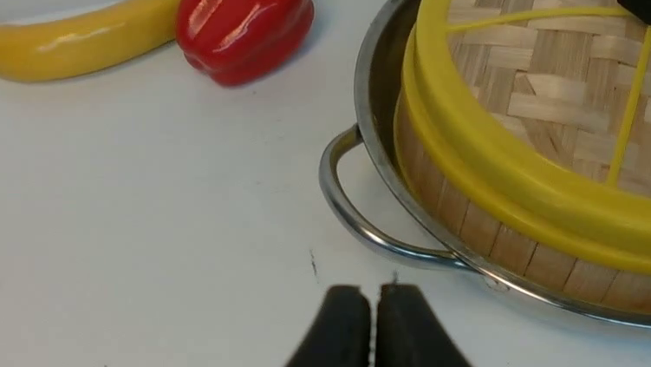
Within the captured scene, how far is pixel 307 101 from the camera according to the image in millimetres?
498

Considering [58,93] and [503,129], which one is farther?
[58,93]

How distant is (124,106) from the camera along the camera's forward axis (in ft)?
1.645

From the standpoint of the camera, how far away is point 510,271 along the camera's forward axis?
332 millimetres

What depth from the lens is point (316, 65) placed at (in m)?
0.518

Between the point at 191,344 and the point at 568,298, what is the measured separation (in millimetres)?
185

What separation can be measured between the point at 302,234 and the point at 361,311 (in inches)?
13.07

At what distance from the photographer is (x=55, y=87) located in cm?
51.5

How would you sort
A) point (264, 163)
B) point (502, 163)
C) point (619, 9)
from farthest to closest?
point (264, 163)
point (619, 9)
point (502, 163)

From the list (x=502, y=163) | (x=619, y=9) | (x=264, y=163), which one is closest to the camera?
(x=502, y=163)

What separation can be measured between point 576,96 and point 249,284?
19.3cm

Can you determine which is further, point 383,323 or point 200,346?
point 200,346

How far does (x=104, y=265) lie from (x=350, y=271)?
132 mm

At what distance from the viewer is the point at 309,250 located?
429 millimetres

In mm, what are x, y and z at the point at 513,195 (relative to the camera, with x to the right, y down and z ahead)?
(81, 5, 334)

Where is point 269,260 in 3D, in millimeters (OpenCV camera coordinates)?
(-30, 42, 427)

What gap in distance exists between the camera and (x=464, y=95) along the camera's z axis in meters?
0.352

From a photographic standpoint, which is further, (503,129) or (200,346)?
(200,346)

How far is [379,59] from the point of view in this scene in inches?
16.54

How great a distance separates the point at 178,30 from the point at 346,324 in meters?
0.412

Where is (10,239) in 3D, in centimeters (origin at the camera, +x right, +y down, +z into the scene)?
(-17.3, 3.0, 44.3)

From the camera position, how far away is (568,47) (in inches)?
14.15

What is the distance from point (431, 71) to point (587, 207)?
97 millimetres
